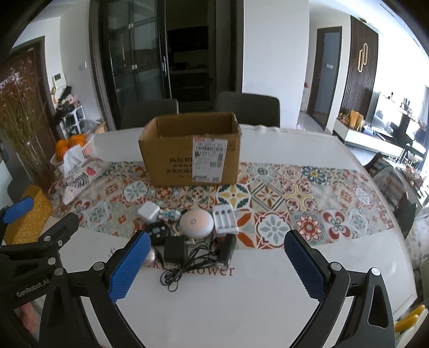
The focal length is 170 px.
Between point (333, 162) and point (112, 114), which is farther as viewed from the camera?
point (112, 114)

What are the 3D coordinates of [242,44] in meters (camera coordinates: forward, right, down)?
(1.018, 0.220, -1.186)

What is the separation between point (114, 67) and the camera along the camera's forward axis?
1.196 metres

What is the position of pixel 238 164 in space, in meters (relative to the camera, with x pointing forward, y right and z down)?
(0.395, 0.052, -0.048)

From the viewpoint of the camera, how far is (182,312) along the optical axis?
223mm

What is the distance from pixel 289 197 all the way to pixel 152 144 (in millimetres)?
366

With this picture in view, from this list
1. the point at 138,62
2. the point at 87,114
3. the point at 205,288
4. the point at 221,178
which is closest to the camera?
the point at 205,288

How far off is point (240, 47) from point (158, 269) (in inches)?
61.60

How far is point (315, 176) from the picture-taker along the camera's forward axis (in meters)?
0.475

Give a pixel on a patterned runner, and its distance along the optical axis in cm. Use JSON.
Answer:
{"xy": [308, 206], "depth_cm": 38.8}

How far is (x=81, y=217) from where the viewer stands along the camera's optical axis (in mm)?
358

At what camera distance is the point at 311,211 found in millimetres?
376

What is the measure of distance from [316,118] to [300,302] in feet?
12.309

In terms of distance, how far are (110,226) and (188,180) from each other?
24.1 cm

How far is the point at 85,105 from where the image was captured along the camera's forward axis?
1.360 m

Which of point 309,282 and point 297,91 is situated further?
point 297,91

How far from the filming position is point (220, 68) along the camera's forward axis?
4.502 ft

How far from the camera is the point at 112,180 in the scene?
47.2 centimetres
